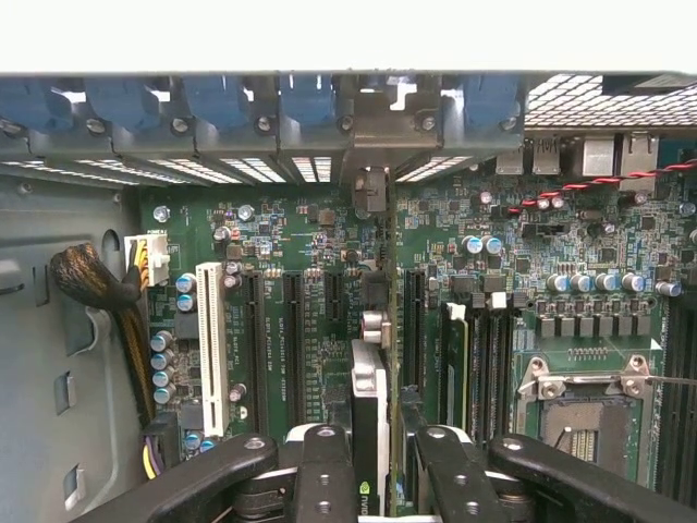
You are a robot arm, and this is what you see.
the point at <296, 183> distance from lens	213 mm.
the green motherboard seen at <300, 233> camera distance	217 mm.
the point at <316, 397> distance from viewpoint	226 mm.
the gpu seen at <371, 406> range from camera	135 mm.
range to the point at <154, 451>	198 mm.
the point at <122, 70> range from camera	64 mm.
